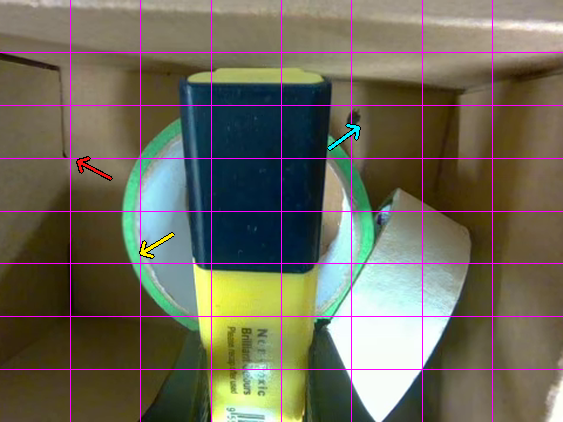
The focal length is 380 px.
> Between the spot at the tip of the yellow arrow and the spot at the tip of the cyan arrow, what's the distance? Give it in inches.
4.2
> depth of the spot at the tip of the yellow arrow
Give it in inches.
5.5
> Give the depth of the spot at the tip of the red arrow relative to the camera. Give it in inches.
7.4
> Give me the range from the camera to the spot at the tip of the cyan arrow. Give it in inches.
6.8
